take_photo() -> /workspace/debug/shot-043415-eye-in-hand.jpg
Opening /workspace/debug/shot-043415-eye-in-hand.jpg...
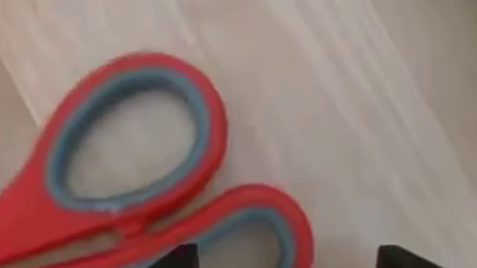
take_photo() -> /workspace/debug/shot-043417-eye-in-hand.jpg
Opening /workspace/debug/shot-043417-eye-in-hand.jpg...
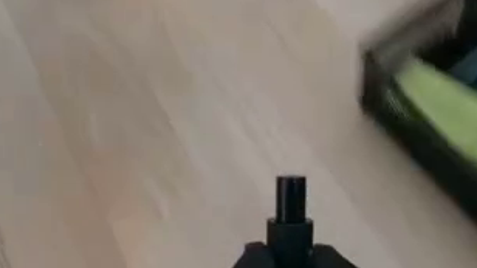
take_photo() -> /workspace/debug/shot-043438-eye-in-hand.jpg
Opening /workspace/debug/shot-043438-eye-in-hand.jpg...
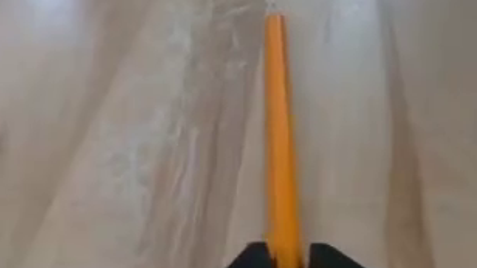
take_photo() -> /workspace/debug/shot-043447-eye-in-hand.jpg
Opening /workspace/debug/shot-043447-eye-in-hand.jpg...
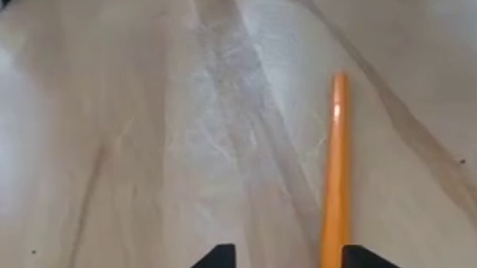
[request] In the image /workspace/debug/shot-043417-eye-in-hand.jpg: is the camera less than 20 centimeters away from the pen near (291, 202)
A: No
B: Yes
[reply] B
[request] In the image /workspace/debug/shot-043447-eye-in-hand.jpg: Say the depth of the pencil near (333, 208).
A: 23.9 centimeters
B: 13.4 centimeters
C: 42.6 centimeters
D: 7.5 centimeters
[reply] B
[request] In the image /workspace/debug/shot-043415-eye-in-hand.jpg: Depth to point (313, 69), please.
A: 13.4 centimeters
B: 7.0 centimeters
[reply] A
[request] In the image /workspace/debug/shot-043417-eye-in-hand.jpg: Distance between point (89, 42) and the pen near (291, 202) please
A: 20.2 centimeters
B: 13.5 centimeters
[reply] A
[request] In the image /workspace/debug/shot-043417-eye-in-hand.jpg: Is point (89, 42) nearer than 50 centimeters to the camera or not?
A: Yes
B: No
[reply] A
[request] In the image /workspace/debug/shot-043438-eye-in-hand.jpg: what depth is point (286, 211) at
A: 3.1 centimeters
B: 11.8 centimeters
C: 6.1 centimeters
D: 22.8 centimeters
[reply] B
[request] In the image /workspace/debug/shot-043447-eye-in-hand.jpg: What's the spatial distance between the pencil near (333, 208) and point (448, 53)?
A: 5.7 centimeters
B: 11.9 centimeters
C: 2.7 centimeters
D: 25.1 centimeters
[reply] B
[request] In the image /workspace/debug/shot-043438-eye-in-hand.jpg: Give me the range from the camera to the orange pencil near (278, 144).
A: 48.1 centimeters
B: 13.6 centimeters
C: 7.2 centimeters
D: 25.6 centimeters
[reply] B
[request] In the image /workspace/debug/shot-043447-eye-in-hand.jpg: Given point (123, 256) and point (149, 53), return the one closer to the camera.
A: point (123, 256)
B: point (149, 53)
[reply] A
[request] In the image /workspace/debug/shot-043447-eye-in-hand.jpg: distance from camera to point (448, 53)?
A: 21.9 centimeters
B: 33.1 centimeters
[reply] A
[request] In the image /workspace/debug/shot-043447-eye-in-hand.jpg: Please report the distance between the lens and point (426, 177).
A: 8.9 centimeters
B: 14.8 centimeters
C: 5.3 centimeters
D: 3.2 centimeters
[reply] B
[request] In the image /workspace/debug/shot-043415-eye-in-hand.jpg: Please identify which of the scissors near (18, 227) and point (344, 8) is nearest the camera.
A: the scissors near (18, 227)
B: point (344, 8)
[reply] A
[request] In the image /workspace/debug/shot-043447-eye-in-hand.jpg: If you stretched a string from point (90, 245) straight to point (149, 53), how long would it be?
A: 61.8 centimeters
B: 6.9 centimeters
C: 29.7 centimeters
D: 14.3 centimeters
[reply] D
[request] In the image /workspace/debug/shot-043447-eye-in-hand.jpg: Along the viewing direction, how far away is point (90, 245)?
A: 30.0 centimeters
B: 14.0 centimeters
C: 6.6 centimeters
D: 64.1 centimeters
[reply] B
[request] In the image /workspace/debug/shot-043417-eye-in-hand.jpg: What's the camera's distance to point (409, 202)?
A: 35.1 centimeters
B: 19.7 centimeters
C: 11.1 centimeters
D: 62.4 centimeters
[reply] B
